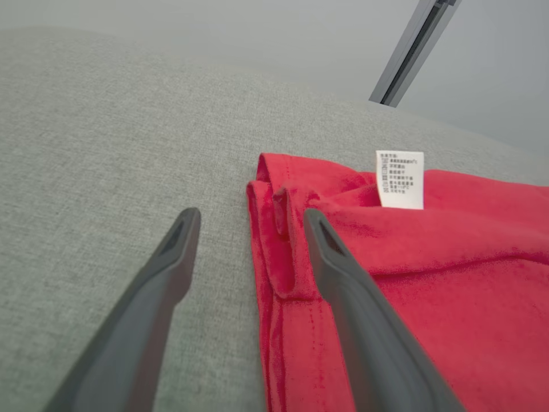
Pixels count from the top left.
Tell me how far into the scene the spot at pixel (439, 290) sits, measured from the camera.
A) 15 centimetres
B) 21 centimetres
A
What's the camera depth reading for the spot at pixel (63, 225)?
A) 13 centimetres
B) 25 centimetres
A
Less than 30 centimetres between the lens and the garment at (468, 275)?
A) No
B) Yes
B
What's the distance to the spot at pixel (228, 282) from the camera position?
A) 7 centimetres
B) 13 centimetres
B
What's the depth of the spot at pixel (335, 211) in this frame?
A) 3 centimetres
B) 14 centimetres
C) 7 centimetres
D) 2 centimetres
B
